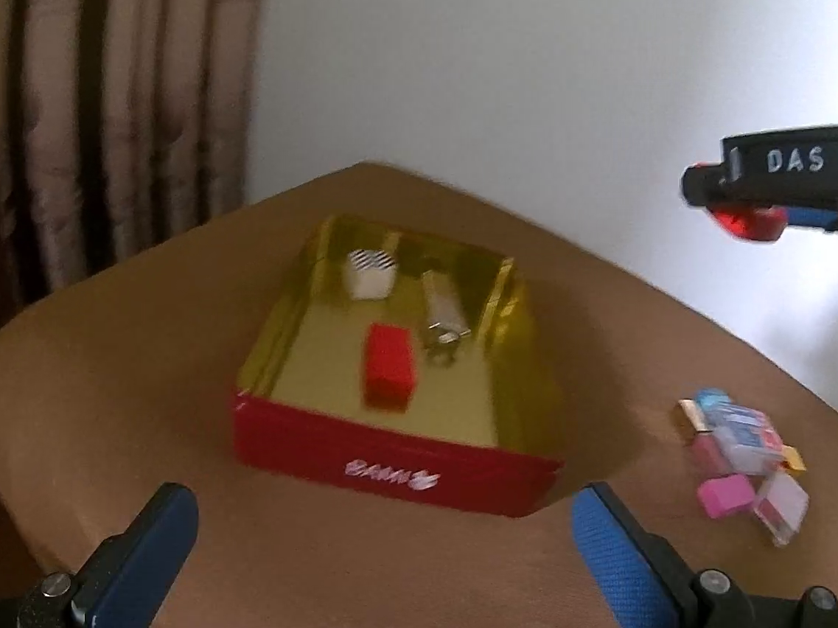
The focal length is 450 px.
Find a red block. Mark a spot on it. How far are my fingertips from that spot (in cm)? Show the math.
Where the fingertips would meet: at (384, 473), depth ≈ 13.1 cm
Red block: at (390, 378), depth ≈ 29.4 cm
Ahead = object depth - fingertip depth = 29.4 - 13.1 = 16.3 cm
Right of the fingertips ≈ 0.4 cm
Down from the fingertips ≈ -2.0 cm
Total distance = √(ahead² + right² + down²) = √(16.3² + 0.4² + (-2.0)²) = 16.4 cm
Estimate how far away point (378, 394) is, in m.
0.298
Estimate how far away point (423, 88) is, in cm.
58.6
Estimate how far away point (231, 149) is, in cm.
75.6
